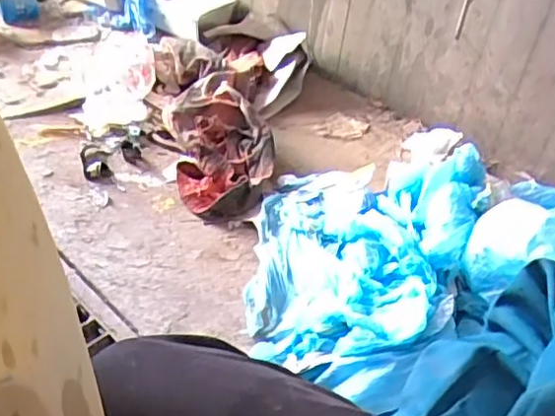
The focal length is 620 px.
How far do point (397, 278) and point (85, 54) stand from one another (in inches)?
43.07

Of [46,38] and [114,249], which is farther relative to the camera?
[46,38]

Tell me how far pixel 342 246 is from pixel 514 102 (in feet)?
1.733

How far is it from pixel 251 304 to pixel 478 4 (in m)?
0.771

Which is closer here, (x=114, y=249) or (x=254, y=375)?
(x=254, y=375)

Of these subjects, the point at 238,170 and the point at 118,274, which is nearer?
the point at 118,274

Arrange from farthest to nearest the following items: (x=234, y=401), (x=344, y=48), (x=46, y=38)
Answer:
1. (x=46, y=38)
2. (x=344, y=48)
3. (x=234, y=401)

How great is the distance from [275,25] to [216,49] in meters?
0.161

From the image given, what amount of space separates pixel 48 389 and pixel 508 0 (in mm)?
1221

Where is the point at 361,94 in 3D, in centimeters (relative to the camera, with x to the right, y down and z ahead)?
(20.4, -28.0, 153.4)

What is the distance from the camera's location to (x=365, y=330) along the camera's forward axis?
91.7cm

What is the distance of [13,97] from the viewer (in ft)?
4.999

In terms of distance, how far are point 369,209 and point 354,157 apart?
10.94 inches

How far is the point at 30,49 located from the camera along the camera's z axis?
1.698 meters

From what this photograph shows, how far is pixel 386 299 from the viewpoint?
1.005 m

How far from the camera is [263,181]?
124.1 centimetres

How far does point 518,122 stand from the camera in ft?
4.417

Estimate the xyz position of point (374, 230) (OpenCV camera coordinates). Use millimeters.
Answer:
(168, 39, 1093)

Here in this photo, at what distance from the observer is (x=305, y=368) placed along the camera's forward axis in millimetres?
919

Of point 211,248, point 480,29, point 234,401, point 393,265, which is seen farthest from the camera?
point 480,29

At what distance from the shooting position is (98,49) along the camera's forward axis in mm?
1701

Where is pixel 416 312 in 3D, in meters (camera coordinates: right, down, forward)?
(0.210, 0.160, 0.958)

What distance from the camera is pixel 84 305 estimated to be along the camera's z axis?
101.1 cm
